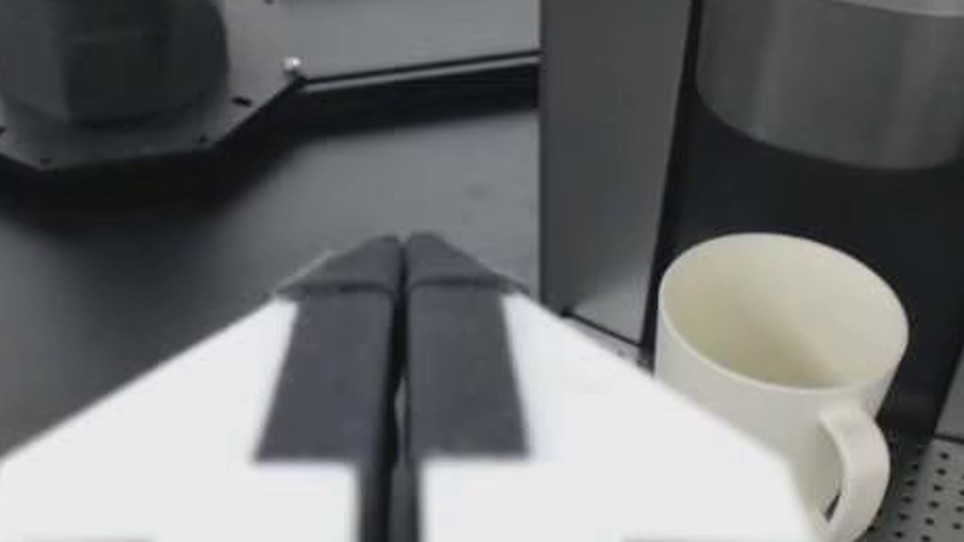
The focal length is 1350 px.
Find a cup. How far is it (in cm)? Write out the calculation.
Position in the image: (781, 334)
Opposite edges: (692, 249), (886, 446)
Apparent size = √((886 - 692)² + (446 - 249)²) = 276 px
Actual size ≈ 9.5 cm
Depth = focal length · actual size / apparent size = 1350 · 9.5 / 276 = 46.5 cm
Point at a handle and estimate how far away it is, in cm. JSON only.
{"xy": [865, 460], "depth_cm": 41.2}
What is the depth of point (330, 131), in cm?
73.6
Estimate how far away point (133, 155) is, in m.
0.668
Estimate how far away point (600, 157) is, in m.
0.507
